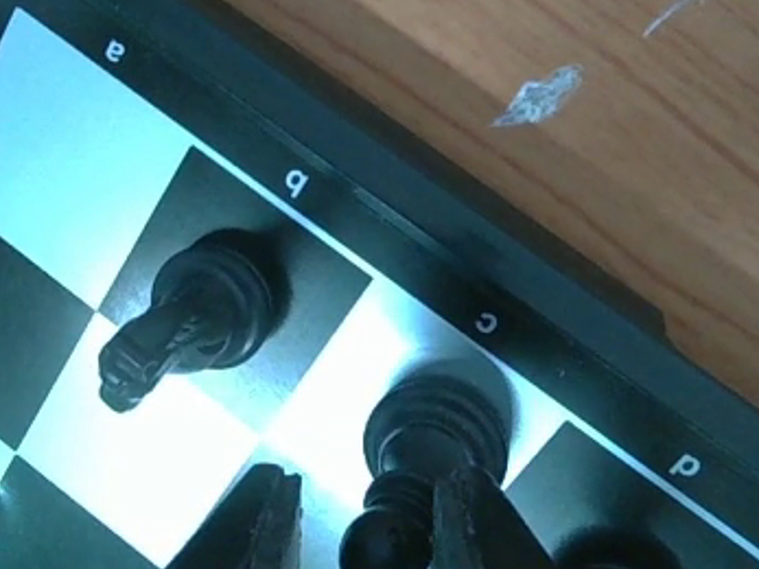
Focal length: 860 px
In this picture, the knight is left of the gripper or right?
Answer:
left
What's the approach distance from the fingertips to the knight, in centimetres? Number only.
Answer:
1.3
Where does the knight lie vertically with respect to the gripper's line of approach, according to the wrist camera, in centimetres? Number only. Use signs: + is up.
Answer:
+1.7
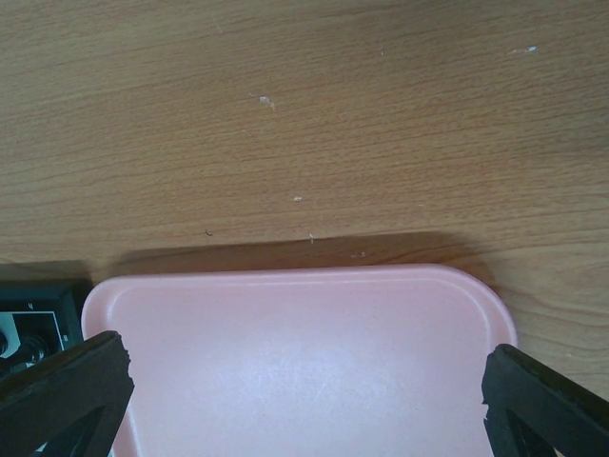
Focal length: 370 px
In this picture, the pink tray near x=285, y=286 is left of the gripper or right?
Answer:
left
What's the approach distance from the fingertips to the pink tray near x=285, y=286, in centimetres? Number only.
Answer:
8.2
